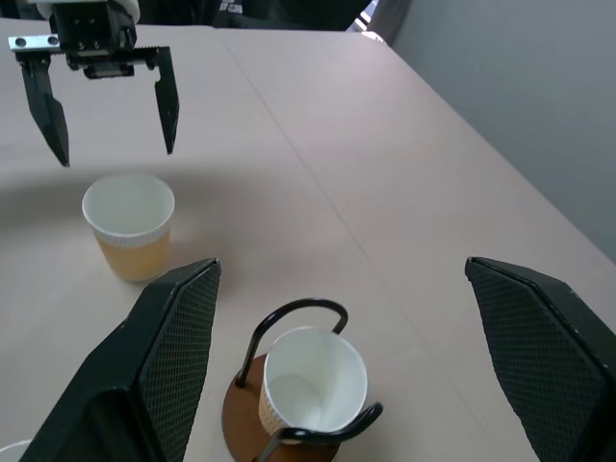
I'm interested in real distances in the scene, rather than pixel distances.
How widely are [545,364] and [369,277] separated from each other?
0.378 m

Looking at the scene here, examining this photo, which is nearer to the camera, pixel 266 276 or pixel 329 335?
pixel 329 335

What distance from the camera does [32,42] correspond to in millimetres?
257

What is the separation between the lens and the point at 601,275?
1.840 feet

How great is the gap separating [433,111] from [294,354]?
625mm

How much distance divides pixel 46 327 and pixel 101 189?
0.422 ft

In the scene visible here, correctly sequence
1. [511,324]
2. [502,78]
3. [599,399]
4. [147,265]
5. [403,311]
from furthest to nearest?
[502,78]
[403,311]
[147,265]
[511,324]
[599,399]

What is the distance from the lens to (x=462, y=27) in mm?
972

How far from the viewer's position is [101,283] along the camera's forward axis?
36.2 centimetres

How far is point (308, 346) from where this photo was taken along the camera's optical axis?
300 millimetres

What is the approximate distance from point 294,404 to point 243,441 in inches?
1.99

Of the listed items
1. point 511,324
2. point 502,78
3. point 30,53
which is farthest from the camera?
point 502,78

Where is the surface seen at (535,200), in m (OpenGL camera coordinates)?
(0.401, 0.053, -0.649)

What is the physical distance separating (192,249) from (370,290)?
0.202m

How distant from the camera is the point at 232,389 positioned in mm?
324

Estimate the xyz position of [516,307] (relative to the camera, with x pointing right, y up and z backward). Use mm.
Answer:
(46, -16, -81)

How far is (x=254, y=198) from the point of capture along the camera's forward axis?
0.478 meters

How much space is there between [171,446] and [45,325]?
0.330 metres

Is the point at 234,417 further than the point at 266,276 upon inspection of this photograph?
No

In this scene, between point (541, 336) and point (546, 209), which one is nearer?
point (541, 336)

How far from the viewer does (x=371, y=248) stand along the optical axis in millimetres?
476

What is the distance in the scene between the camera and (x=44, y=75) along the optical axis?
270mm

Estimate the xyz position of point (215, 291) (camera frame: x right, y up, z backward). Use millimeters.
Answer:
(-23, -16, -101)
